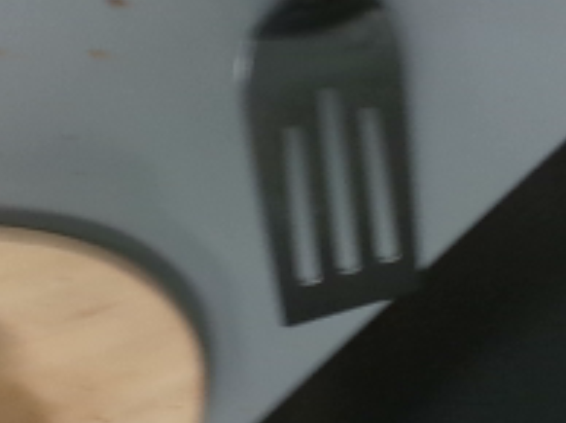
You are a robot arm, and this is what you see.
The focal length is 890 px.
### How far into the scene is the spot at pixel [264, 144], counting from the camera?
22.8 centimetres

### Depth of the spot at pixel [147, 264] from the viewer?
23.8 centimetres

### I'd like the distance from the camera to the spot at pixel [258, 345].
25.8 centimetres

